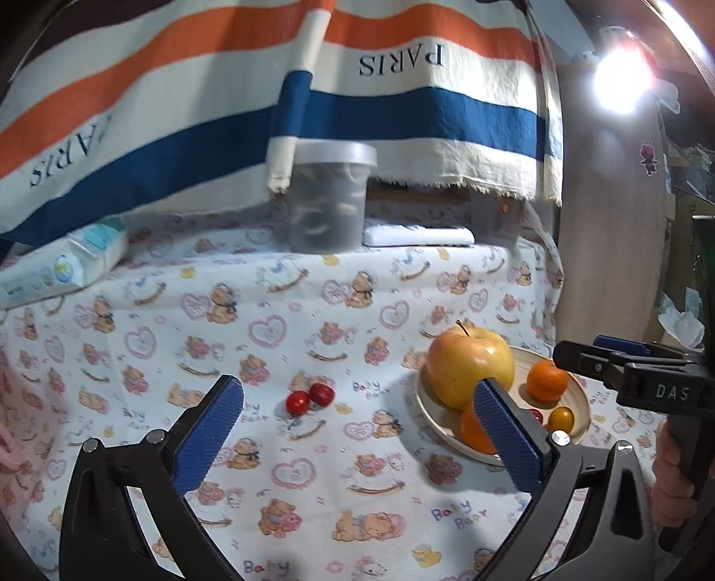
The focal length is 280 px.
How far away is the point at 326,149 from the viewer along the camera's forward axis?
218 millimetres

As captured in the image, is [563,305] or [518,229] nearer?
[518,229]

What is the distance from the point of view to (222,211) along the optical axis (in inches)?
10.81

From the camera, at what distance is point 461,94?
9.04 inches

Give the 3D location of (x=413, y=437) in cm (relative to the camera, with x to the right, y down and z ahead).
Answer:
(5.1, 12.5, 22.1)

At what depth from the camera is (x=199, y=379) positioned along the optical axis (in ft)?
0.76

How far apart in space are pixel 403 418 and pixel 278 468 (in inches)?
4.97

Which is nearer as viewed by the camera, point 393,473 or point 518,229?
point 393,473

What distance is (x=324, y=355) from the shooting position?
272mm

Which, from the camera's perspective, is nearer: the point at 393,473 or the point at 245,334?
the point at 393,473

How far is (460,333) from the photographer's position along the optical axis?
0.823ft

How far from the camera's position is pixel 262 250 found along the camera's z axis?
11.30 inches

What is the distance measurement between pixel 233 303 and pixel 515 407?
22.4cm

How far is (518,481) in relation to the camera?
6.0 centimetres

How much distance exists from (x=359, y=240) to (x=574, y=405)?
298 millimetres

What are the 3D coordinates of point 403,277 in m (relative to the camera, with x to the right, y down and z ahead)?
(0.049, -0.021, 0.284)

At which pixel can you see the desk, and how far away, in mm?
(313,313), 258 mm

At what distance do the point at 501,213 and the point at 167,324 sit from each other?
41.7 centimetres
